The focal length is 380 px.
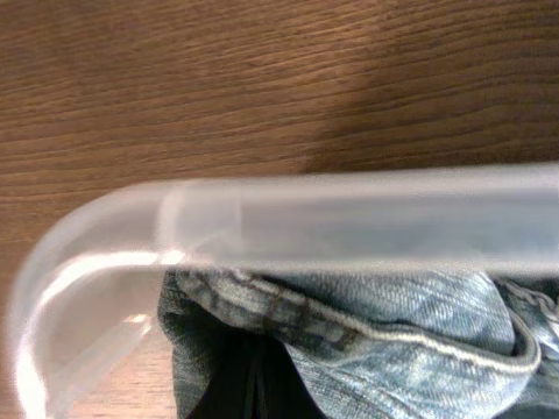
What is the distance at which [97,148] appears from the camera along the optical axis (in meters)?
0.20

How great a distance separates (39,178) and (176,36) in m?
0.12

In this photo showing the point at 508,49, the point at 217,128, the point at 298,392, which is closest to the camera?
the point at 298,392

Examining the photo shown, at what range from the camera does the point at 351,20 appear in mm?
158

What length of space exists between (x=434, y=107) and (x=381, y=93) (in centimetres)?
2.2

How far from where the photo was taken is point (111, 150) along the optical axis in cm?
19.3

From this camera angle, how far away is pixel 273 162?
17.8 cm

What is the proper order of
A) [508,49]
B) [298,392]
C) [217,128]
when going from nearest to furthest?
1. [298,392]
2. [508,49]
3. [217,128]

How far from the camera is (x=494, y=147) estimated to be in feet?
0.52

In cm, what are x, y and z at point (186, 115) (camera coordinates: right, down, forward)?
(-4.5, -4.5, 18.1)

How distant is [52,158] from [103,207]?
40 millimetres

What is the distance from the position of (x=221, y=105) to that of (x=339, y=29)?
61mm

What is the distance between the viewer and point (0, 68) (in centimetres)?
19.7

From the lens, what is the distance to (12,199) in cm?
21.5

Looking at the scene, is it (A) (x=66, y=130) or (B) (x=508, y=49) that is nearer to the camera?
(B) (x=508, y=49)

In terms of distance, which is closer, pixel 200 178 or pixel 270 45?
pixel 270 45

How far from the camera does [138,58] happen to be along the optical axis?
17.9 cm

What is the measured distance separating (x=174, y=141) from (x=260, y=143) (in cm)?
4.4

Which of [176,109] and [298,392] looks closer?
[298,392]

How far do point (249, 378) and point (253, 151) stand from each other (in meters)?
0.12

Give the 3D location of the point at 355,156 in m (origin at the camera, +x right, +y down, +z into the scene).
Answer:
(0.034, -0.024, 0.170)

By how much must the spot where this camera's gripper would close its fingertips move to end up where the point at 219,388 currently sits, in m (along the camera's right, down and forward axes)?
(-0.004, -0.004, -0.032)

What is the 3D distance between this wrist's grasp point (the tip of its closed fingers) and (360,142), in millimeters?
105

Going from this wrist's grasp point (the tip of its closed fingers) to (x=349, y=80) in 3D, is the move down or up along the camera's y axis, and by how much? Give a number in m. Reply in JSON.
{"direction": "up", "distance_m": 0.089}

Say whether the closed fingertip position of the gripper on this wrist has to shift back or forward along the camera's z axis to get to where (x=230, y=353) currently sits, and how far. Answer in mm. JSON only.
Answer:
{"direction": "back", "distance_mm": 19}

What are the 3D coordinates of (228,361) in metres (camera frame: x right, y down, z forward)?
(-0.010, 0.029, 0.072)

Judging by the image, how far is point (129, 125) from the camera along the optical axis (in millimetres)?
188
